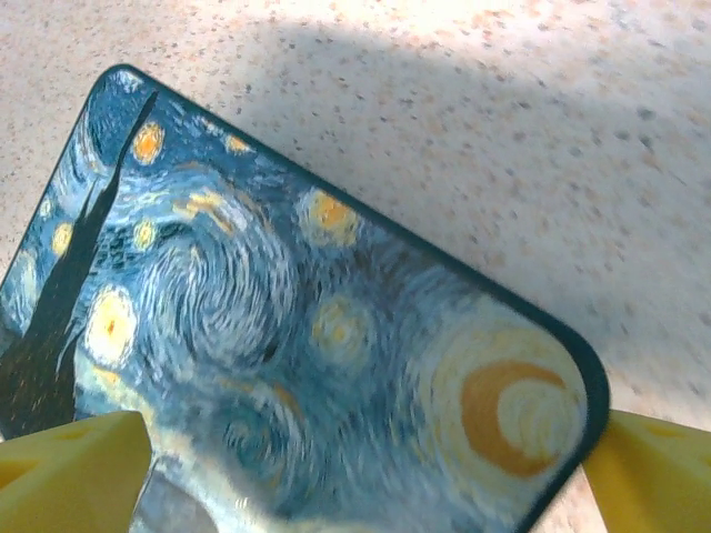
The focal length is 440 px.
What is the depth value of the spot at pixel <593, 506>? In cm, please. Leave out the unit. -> 13.2
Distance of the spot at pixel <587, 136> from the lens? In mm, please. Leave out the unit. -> 145
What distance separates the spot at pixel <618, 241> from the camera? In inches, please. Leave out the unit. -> 5.4
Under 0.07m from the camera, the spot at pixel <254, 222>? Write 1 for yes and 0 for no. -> 0
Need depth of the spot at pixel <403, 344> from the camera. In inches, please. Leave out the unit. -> 3.4
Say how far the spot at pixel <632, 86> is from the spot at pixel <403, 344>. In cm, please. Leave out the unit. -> 12.3
